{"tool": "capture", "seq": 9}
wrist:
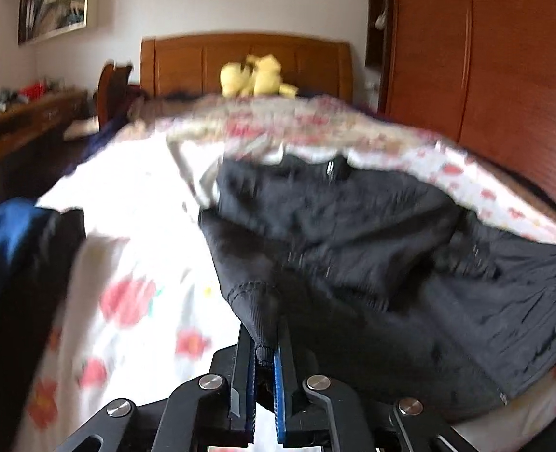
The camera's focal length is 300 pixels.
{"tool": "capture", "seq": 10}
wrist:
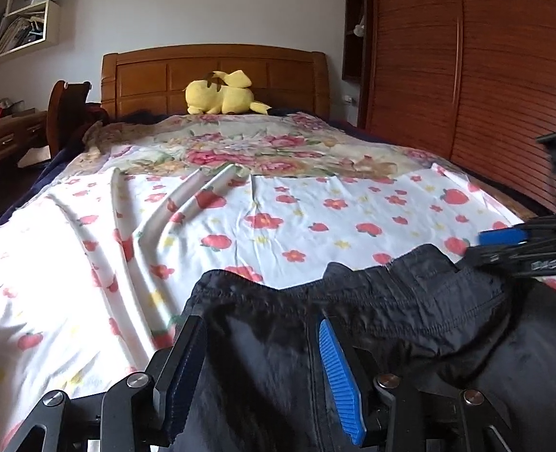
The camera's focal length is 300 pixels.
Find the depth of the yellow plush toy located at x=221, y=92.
It's roughly 59.2 inches from the lens.
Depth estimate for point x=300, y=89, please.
Looks like 71.3 inches.
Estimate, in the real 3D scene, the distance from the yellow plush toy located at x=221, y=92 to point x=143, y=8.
It comes to 33.1 inches.
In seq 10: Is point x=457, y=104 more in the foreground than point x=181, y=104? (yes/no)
Yes
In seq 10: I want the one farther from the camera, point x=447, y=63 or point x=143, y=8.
Probably point x=143, y=8.
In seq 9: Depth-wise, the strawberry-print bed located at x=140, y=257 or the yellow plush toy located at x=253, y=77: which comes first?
The strawberry-print bed sits closer.
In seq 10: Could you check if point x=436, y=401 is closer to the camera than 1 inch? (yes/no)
No
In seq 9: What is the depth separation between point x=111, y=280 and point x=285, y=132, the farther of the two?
Looks like 33.1 inches.
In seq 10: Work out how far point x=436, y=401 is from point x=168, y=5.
Estimated: 82.3 inches.
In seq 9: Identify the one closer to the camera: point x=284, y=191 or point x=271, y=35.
Point x=284, y=191 is the nearer one.
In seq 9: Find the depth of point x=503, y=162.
About 34.7 inches.
